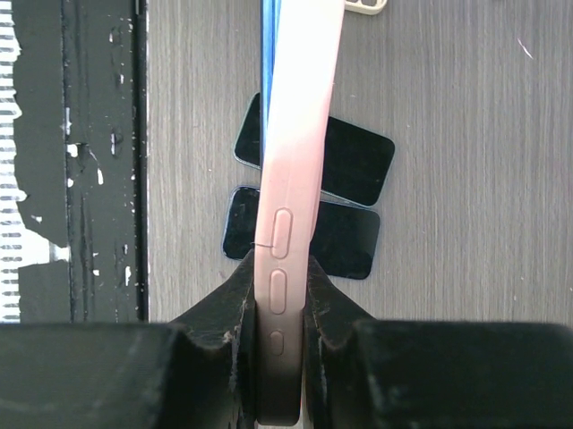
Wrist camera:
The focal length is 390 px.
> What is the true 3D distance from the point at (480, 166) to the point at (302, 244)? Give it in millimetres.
366 mm
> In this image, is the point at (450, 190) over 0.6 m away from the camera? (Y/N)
N
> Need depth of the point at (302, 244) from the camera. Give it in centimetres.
8.6 cm
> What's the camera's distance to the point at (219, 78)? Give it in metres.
0.364 m
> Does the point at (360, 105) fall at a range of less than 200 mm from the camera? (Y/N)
N
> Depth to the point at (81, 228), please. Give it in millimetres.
358 mm
